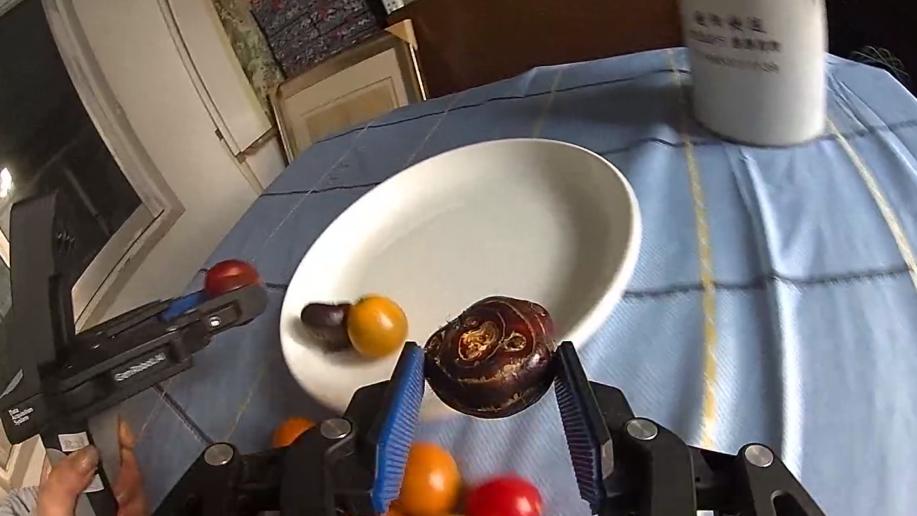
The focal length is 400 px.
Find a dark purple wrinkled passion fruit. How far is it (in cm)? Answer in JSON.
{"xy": [489, 367], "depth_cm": 11.2}
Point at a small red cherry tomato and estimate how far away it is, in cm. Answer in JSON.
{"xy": [507, 503], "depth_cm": 14.1}
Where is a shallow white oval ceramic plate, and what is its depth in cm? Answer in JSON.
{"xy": [540, 220], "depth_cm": 29.4}
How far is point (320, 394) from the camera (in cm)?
19.7
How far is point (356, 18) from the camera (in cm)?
117.0
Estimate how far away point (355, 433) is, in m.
0.073
